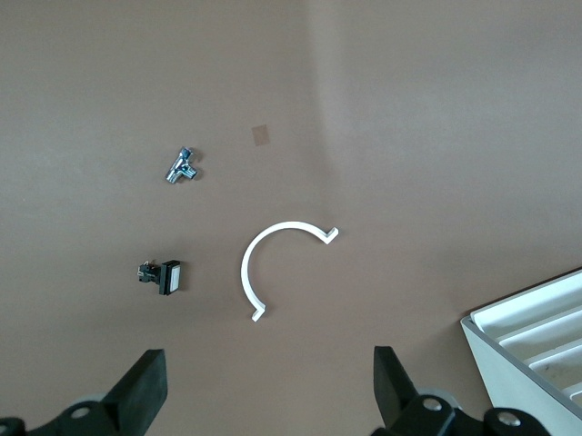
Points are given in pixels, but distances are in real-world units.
the spot at pixel <115, 274> to the spot at pixel <251, 381> dist	29.0 centimeters.
distance camera to the spot at pixel <115, 274>	57.7 centimeters.
the spot at pixel <251, 381> observed depth	60.0 centimeters.
depth reading for the spot at pixel <75, 288>	57.9 centimeters.
